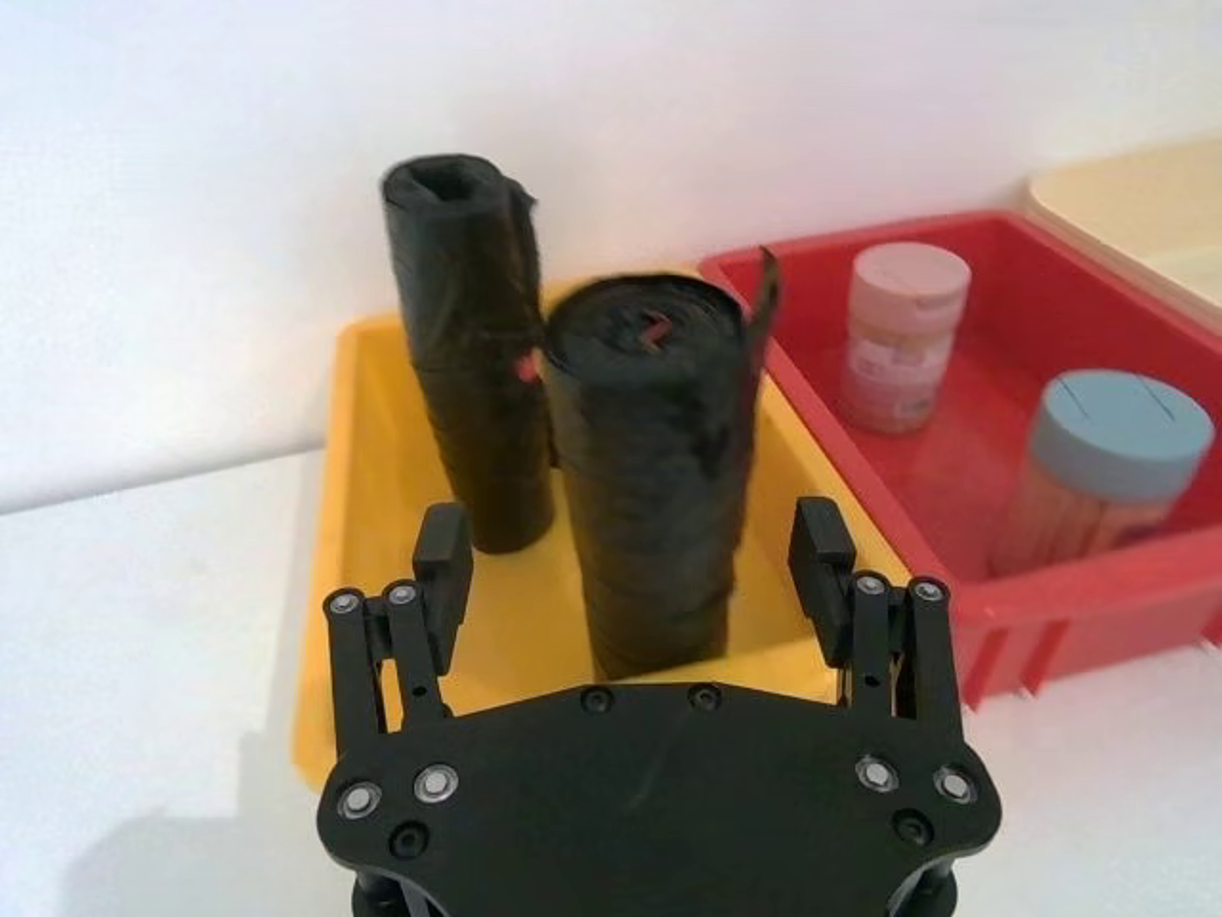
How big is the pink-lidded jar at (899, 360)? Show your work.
True size ≈ 9.5 cm
Endpoints: (889, 433), (916, 243)
Size in pixels = √((916 - 889)² + (433 - 243)²) = 192 px
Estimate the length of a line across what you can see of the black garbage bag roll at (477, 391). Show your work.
True size ≈ 16.9 cm
Endpoints: (452, 156), (495, 551)
Size in pixels = √((495 - 452)² + (551 - 156)²) = 397 px
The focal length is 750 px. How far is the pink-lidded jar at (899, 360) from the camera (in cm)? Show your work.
Distance = focal length × true size / size in pixels = 750 × 9.5 / 192 = 37.1 cm
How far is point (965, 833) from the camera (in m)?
0.097
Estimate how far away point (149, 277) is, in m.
0.333
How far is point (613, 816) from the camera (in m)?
0.099
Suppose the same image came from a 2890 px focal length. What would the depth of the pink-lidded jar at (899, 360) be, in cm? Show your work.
Distance = focal length × true size / size in pixels = 2890 × 9.5 / 192 = 143.0 cm
